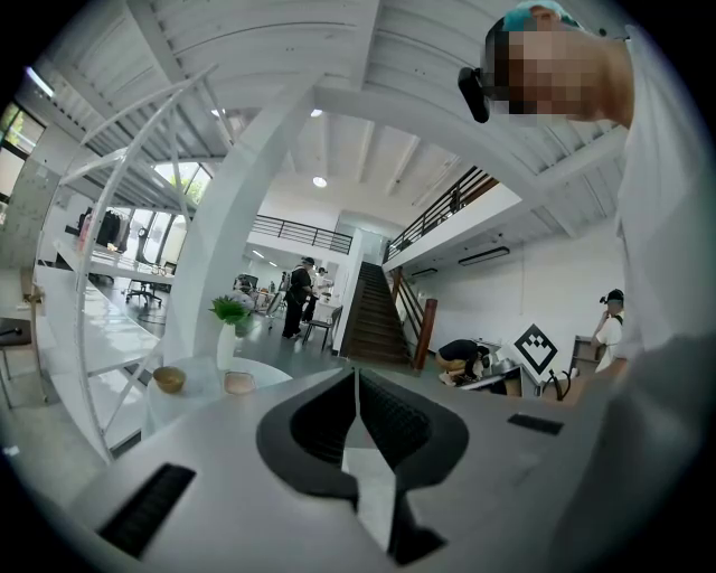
**How far back from the lens is pixel <330, 340>, in feet? Round it. Format: JSON**
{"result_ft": 10}

**Work out how much farther pixel <423, 329> lies from the camera than pixel <255, 351> does. (Unit: feet) Round it. Format: JSON**
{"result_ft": 3}

**Would pixel <410, 384> be more than 0.5 ft from the camera in this shot? Format: JSON**
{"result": false}

**Along the viewing direction, how far away is pixel <347, 364>, in feet? Round it. Format: JSON**
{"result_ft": 8}

